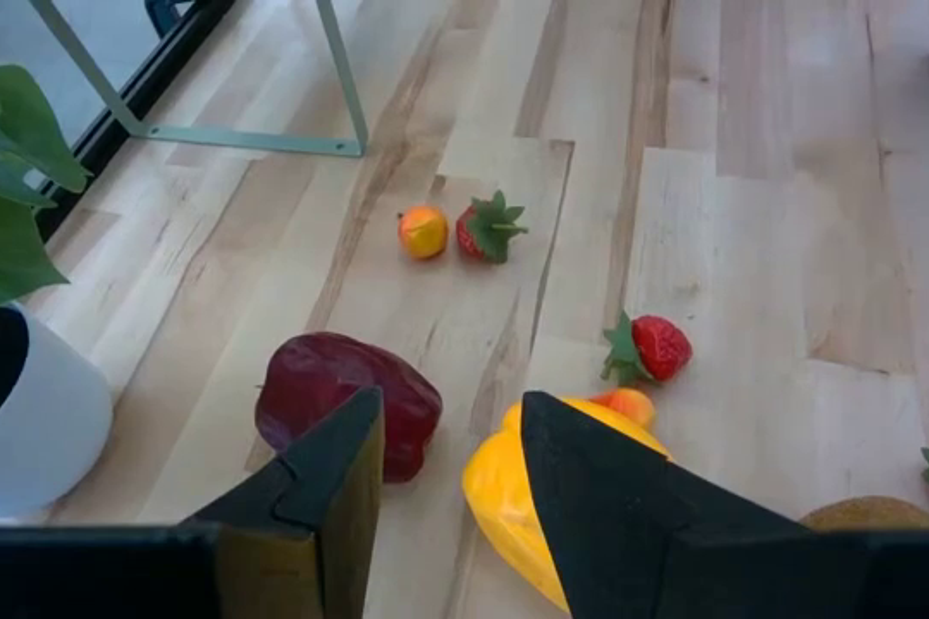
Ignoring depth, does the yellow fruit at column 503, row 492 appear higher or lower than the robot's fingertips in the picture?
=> Lower.
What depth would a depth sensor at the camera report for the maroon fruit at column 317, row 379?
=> 24.0 centimeters.
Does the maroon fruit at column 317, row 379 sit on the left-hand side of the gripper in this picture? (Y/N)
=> Y.
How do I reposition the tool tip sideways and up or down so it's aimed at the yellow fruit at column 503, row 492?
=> Right 2.6 centimeters, then down 7.5 centimeters.
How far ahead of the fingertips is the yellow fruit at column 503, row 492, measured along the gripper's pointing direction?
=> 7.3 centimeters.
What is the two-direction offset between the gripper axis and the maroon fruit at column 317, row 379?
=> Left 4.7 centimeters, then down 5.3 centimeters.
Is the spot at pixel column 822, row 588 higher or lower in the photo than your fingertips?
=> Lower.
